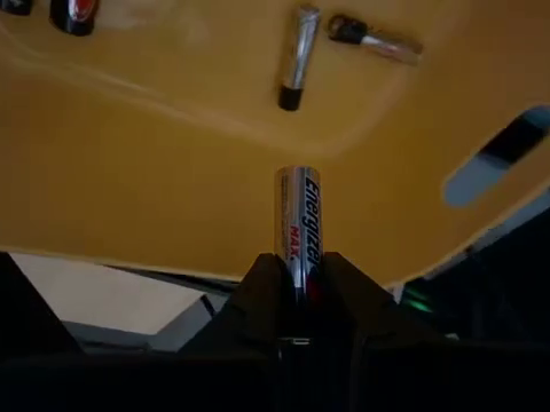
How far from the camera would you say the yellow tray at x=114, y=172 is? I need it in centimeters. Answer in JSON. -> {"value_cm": 14.1}
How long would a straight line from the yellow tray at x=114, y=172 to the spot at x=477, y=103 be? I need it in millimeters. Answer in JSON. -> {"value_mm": 146}
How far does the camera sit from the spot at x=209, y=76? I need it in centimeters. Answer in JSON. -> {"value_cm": 16.2}
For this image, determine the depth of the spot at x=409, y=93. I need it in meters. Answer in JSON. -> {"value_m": 0.180}
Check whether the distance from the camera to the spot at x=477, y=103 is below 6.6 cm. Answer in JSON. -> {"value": false}
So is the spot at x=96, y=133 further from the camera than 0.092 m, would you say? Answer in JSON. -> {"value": true}
